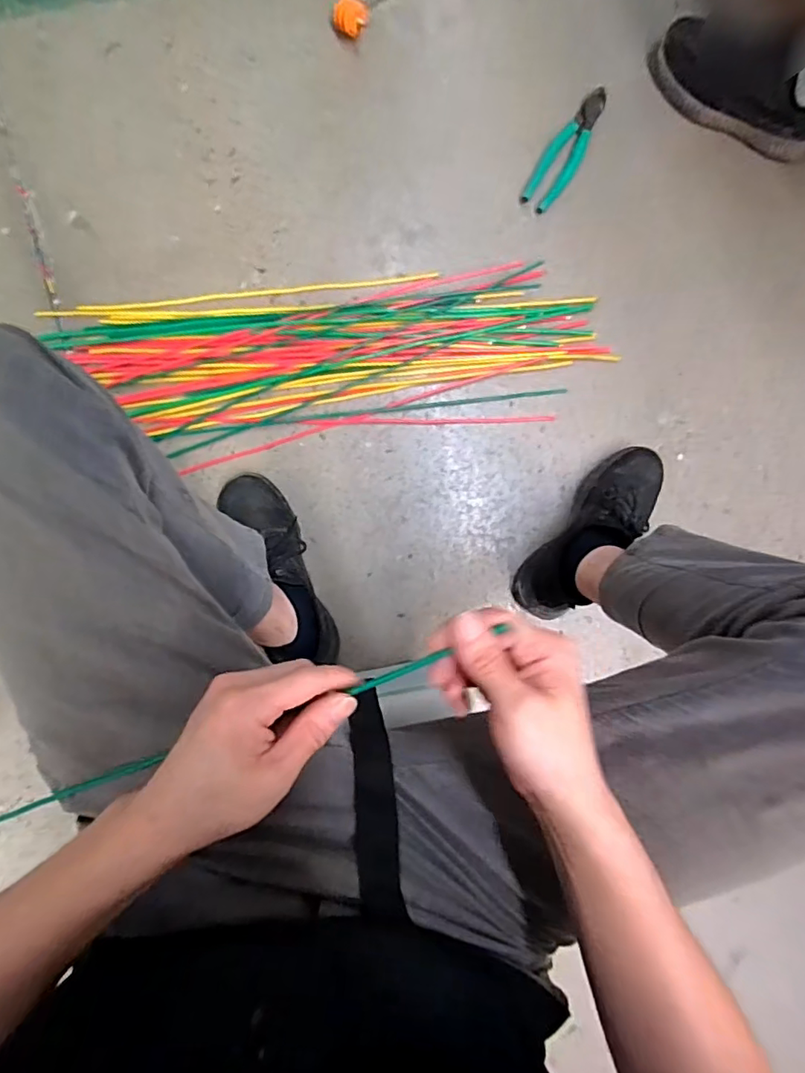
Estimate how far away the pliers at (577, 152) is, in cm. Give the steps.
Edges: (600, 87), (527, 204)
Actual span across the view ≈ 20.4 cm
Apparent span = √((600 - 527)² + (204 - 87)²) = 138 px
Focal length ≈ 540 px
Distance = focal length × actual span / apparent span = 540 × 20.4 / 138 = 79.8 cm
